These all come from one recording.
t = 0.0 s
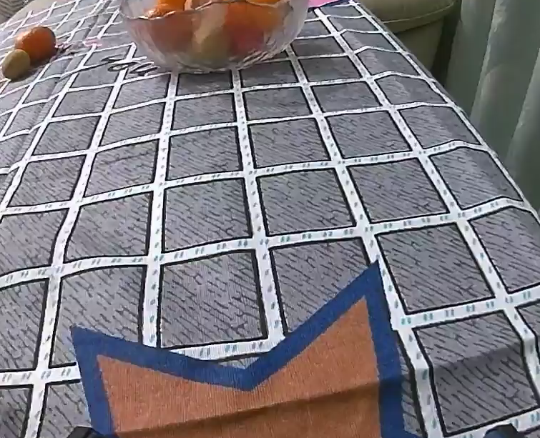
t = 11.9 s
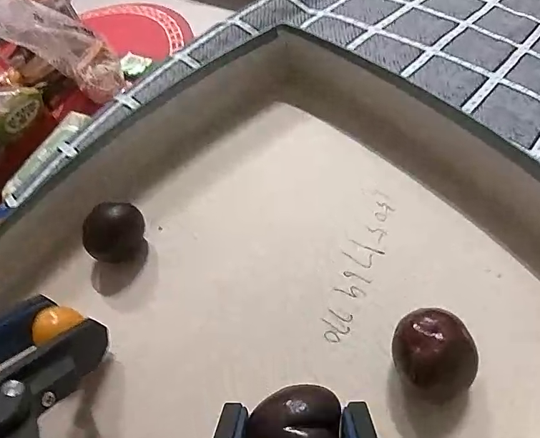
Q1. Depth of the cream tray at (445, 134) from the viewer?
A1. 0.157 m

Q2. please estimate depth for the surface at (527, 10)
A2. 0.239 m

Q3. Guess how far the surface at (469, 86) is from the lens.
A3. 0.202 m

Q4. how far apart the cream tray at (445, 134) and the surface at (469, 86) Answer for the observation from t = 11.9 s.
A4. 0.068 m

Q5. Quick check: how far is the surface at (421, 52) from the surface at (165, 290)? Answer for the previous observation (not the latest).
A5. 0.895 m

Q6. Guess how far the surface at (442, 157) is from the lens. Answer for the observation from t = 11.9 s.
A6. 0.162 m

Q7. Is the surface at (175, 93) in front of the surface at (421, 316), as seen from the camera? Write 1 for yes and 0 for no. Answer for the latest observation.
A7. 0

